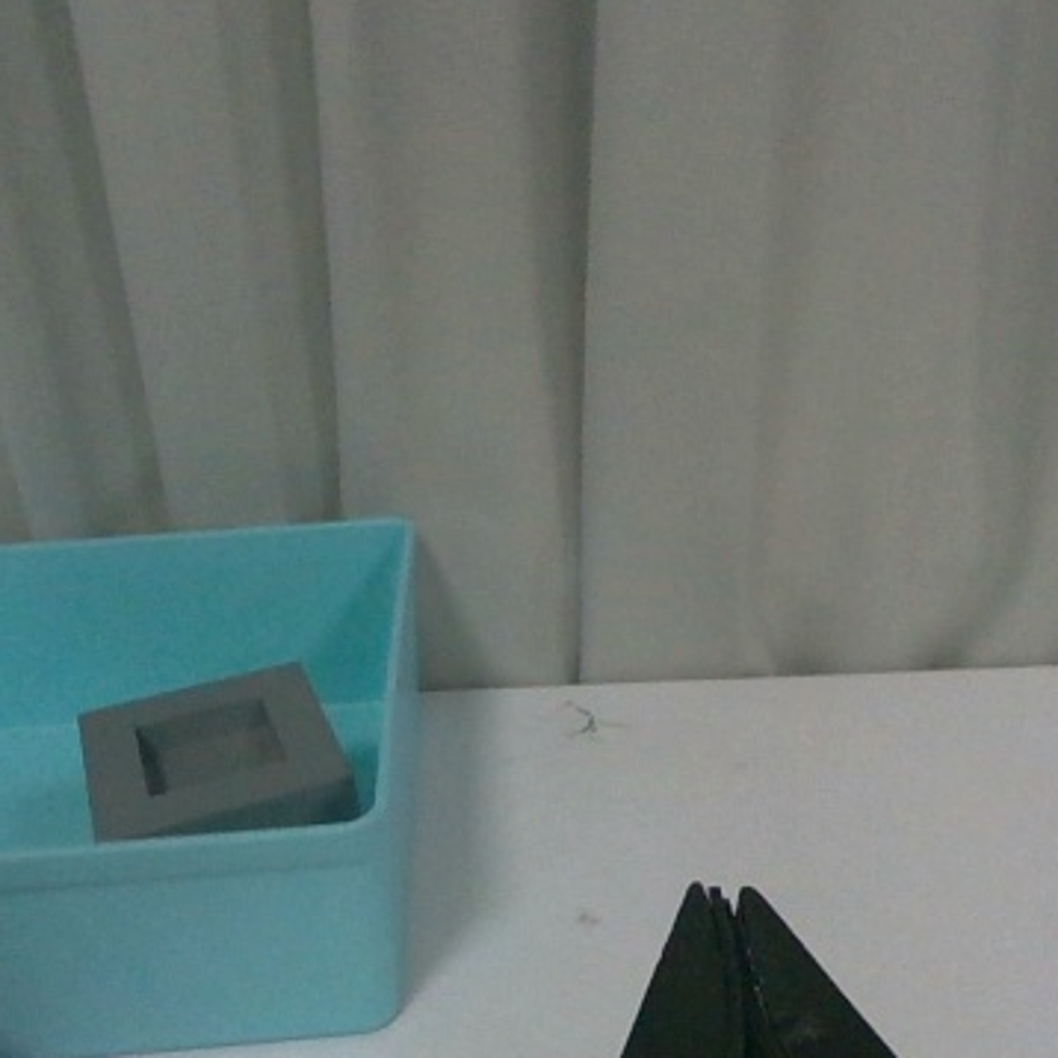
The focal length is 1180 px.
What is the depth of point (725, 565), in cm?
58.6
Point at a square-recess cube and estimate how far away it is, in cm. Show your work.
Position in the image: (234, 752)
Edges: (86, 775), (334, 739)
Span in pixels = sqrt((334 - 86)^2 + (775 - 739)^2) = 251 px
Physical span: about 9.0 cm
Distance from the camera = focal length * physical span / span in pixels = 1180 * 9.0 / 251 = 42.3 cm
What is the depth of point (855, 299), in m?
0.514
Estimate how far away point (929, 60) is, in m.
0.464
